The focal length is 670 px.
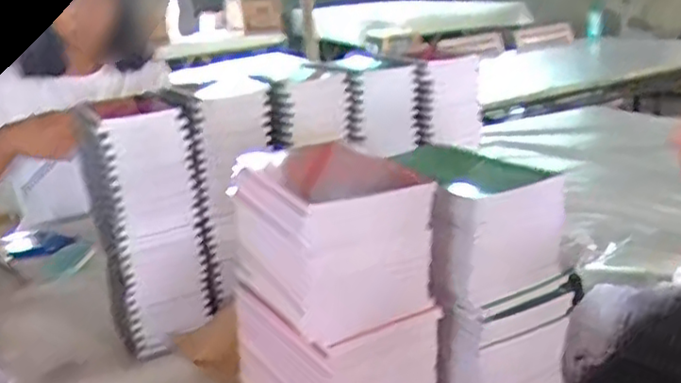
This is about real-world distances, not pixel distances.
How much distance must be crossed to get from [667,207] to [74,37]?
3.370ft

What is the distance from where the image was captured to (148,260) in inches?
27.36

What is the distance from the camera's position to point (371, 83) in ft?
2.565

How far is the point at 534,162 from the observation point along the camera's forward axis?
1.308 metres

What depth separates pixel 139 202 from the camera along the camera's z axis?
672 mm

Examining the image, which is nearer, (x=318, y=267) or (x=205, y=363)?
(x=318, y=267)

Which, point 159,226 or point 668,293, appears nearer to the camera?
point 668,293

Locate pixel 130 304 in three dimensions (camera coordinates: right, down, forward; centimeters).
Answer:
(-22.4, 12.0, 70.9)

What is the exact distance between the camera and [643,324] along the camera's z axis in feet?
1.761

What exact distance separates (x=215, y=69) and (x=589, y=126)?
160.3 centimetres

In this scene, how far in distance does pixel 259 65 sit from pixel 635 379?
2242 mm

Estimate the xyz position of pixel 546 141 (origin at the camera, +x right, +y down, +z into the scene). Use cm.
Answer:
(43.8, -10.5, 141.4)

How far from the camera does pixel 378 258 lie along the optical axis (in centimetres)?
38.3

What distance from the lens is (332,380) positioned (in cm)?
38.6

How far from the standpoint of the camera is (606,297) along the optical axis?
608mm

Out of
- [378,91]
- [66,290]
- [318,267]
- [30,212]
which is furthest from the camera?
[30,212]

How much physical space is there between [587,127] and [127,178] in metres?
1.127

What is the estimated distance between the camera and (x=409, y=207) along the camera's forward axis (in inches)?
14.79

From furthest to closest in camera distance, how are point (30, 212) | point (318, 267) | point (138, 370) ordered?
point (30, 212) > point (138, 370) > point (318, 267)

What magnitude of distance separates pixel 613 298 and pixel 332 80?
1.247 feet

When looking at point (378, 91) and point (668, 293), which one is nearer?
point (668, 293)

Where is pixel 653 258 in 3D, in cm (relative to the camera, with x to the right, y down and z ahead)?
(39.4, 8.5, 83.7)

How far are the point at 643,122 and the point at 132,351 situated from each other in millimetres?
1147
